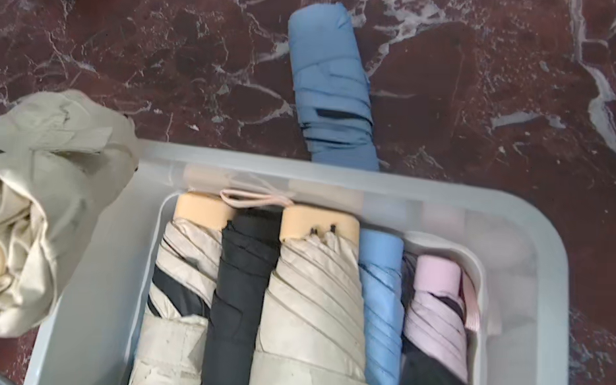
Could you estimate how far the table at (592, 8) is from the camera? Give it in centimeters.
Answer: Maybe 43.5 cm.
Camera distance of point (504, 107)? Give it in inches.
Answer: 16.9 in from the camera.
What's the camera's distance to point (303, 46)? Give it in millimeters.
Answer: Estimated at 421 mm.
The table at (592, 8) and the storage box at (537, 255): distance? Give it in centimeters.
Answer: ~27.5 cm
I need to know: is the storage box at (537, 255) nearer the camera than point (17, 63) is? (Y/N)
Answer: Y
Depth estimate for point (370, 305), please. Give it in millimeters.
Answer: About 335 mm.
